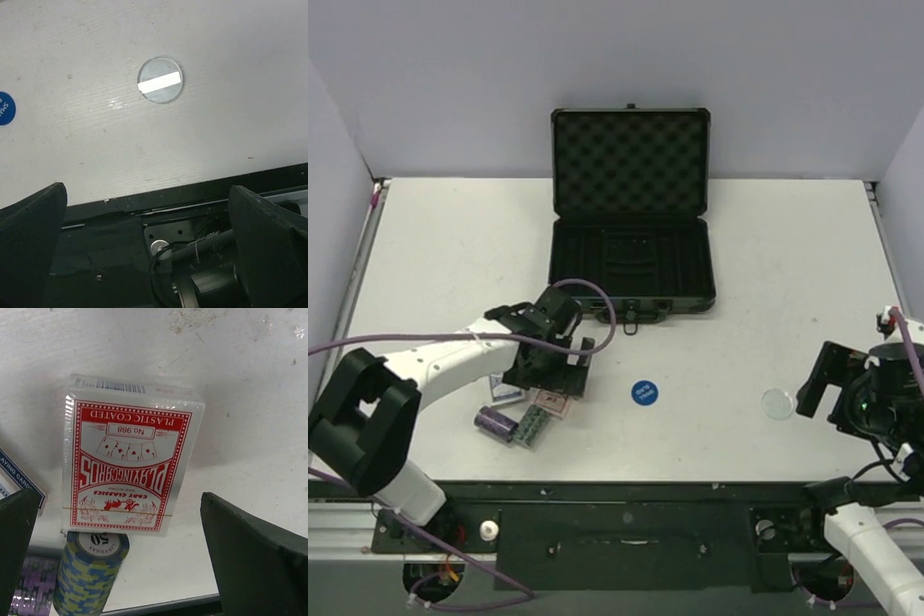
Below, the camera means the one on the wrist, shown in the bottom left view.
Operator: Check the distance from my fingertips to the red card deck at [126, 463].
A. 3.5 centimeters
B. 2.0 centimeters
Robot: B
